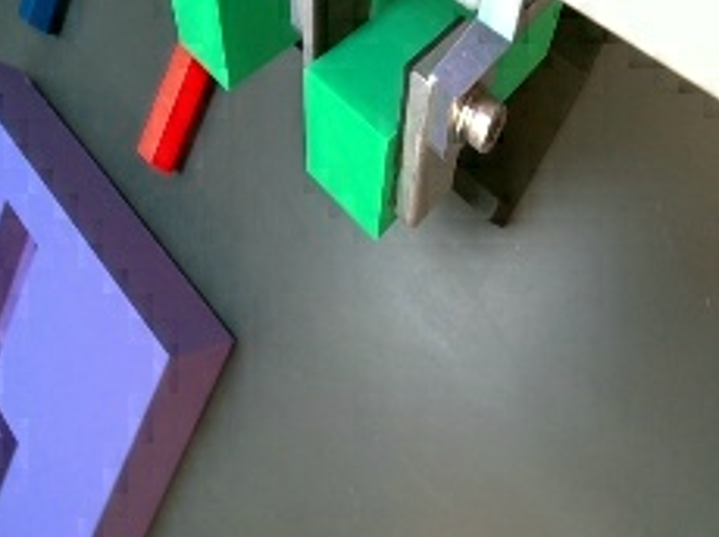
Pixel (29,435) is 2 inches above the work surface.
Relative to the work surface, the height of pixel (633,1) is 6 inches.
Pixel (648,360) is 0 inches above the work surface.
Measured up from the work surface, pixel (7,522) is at 2 inches.
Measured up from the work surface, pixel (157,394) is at 2 inches.
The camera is 9 inches above the work surface.
